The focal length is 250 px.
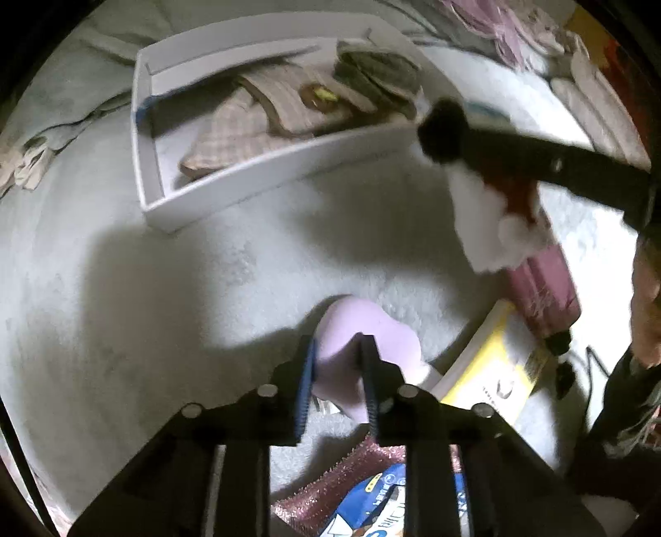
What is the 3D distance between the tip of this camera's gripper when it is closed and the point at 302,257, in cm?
5.1

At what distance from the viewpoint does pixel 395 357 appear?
4.76 inches

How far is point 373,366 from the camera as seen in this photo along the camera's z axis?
0.301 feet

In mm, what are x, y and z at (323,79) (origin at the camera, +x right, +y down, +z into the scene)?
(-8, -124, 124)

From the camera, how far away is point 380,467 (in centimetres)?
10.2

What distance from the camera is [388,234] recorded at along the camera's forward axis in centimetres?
15.5

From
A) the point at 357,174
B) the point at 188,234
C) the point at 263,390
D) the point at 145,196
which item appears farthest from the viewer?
the point at 357,174

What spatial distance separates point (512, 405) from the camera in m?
0.121

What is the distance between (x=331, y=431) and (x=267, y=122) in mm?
174

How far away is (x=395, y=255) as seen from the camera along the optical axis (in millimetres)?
153

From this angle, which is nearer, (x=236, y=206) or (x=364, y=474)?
(x=364, y=474)

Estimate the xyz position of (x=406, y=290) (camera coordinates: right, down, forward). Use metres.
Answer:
(0.043, 0.008, 0.148)

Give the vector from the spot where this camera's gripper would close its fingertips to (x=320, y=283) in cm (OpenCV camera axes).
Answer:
(-0.8, -3.1, 1.0)

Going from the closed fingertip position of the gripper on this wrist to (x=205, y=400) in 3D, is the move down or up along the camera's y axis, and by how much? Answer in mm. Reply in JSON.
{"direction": "down", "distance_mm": 33}

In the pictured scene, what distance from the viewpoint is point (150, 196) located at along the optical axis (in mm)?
107

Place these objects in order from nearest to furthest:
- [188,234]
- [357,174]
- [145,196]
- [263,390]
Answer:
[263,390], [145,196], [188,234], [357,174]

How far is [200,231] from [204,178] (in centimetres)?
4.1

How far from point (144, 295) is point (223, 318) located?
56 mm

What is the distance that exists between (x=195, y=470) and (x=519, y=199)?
14.2 centimetres

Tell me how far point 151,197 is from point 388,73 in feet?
0.545

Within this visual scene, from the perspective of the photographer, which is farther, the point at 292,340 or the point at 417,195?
the point at 417,195

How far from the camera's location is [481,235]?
0.321 ft

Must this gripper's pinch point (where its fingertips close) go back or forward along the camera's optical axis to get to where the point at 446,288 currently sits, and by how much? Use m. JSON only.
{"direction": "forward", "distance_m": 0.023}

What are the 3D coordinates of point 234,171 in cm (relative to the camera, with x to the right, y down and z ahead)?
(-5.0, -5.2, 11.1)

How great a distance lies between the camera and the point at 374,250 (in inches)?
5.94

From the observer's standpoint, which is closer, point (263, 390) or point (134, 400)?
point (263, 390)

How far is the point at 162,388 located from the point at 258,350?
6.7 cm
